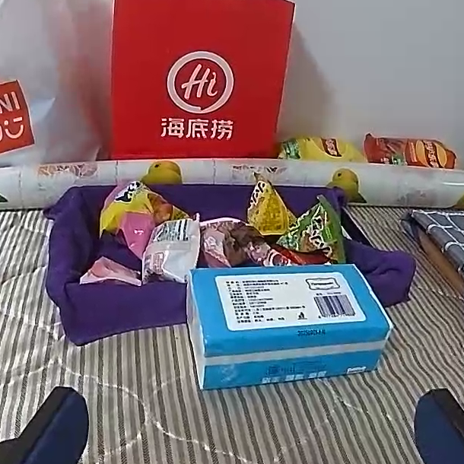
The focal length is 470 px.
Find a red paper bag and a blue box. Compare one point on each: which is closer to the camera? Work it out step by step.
Red paper bag: at (198, 60), depth: about 54.1 cm
Blue box: at (316, 321), depth: about 35.8 cm
Compare the depths: 35.8 < 54.1
Closer to the camera: blue box
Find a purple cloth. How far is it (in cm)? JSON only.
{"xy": [96, 310], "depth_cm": 38.8}
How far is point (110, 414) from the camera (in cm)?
32.7
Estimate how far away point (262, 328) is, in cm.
34.5
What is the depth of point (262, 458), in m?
0.316
